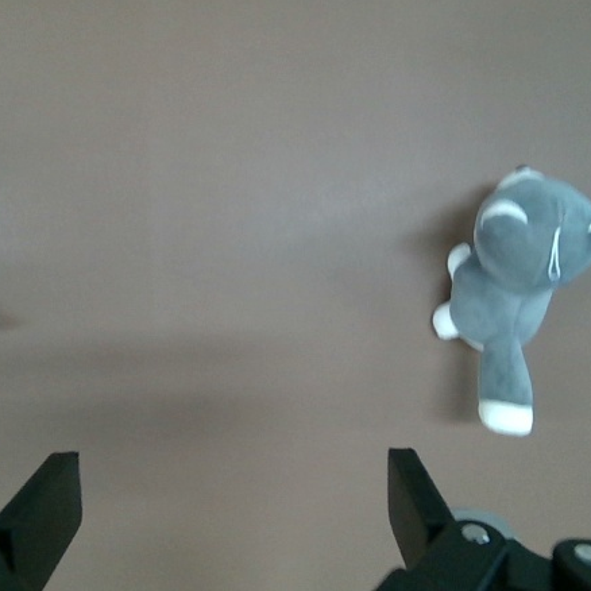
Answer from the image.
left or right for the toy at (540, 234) Right.
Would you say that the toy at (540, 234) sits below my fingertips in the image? No.
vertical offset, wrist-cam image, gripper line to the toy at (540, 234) Up by 55 mm.
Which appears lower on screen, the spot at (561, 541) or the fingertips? The spot at (561, 541).
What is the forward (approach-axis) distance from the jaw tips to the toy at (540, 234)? 326 mm.
